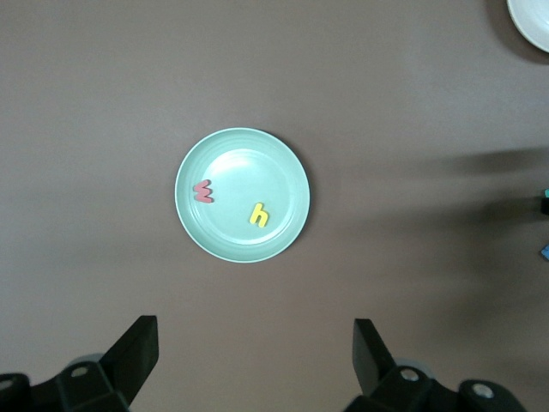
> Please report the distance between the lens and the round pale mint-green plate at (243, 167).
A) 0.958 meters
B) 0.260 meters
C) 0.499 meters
C
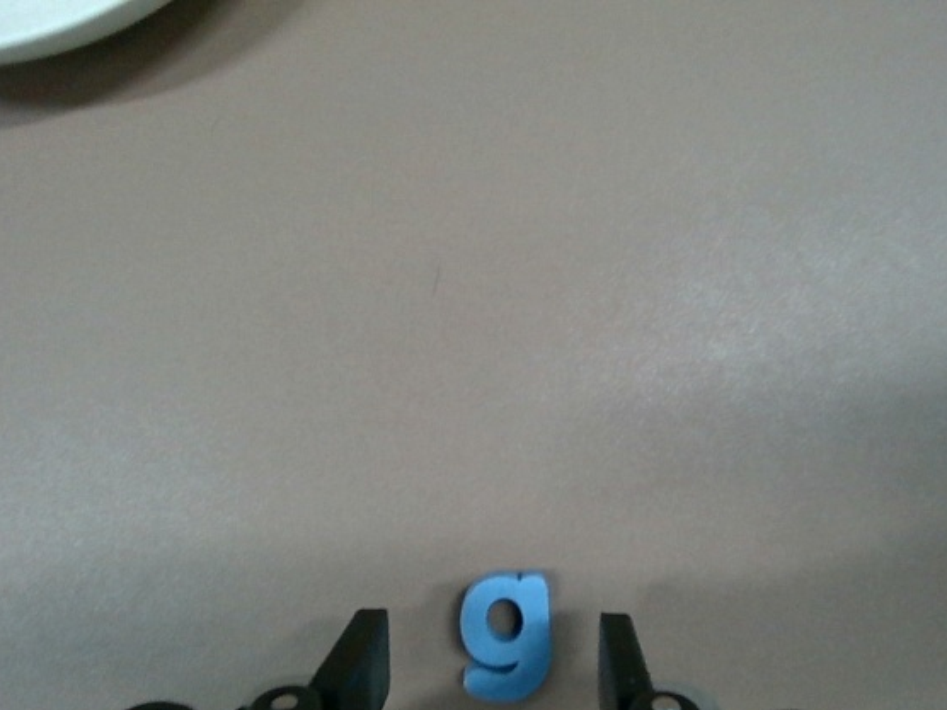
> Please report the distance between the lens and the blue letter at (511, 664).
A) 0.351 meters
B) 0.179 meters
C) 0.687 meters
B
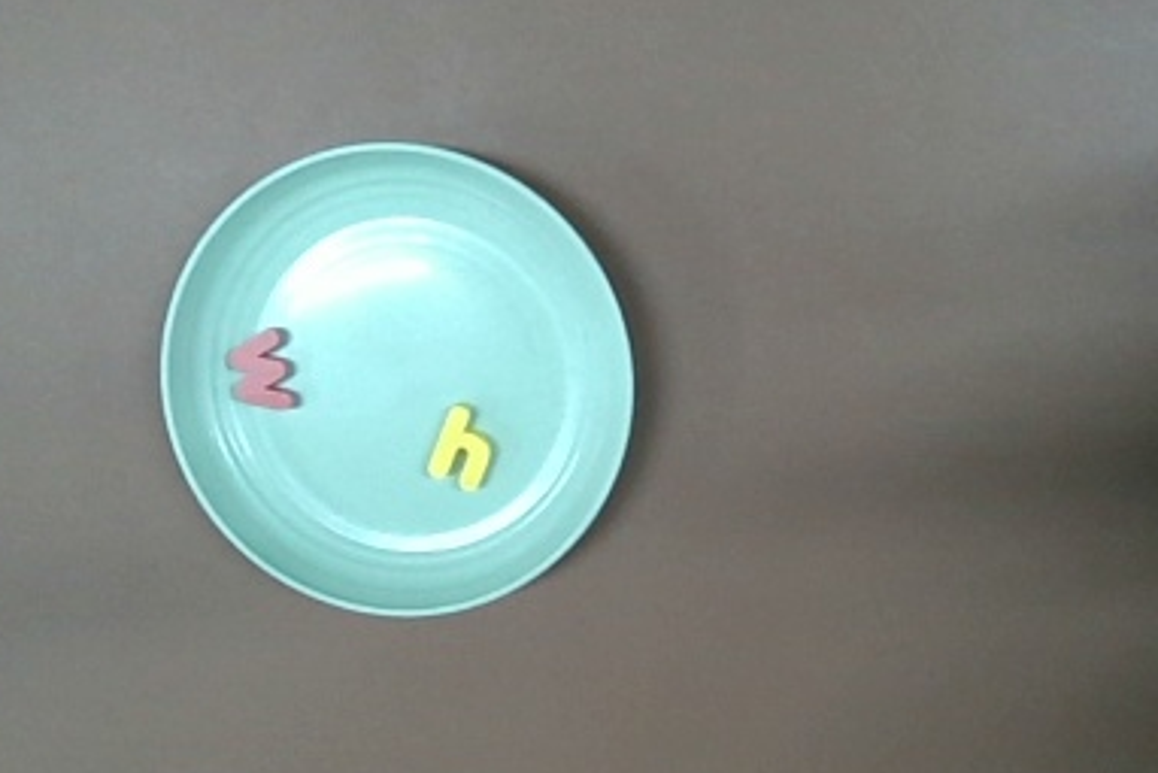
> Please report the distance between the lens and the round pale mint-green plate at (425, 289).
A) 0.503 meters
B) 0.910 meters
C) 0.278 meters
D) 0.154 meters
A
